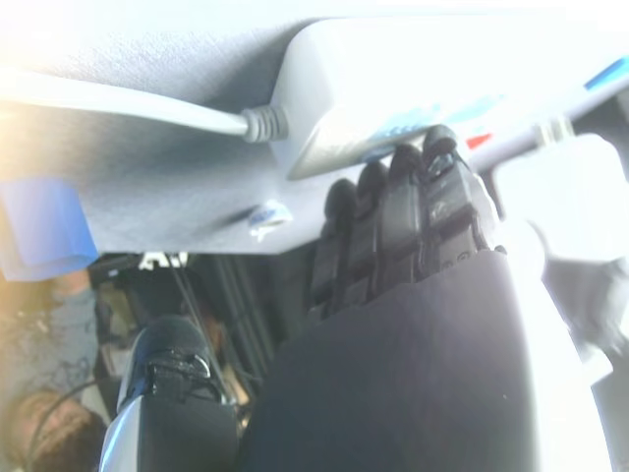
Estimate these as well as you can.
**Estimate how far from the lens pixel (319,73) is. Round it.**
10cm

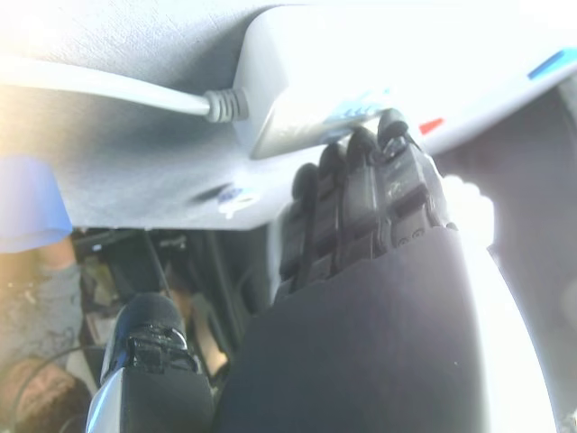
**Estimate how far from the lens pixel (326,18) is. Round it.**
11cm

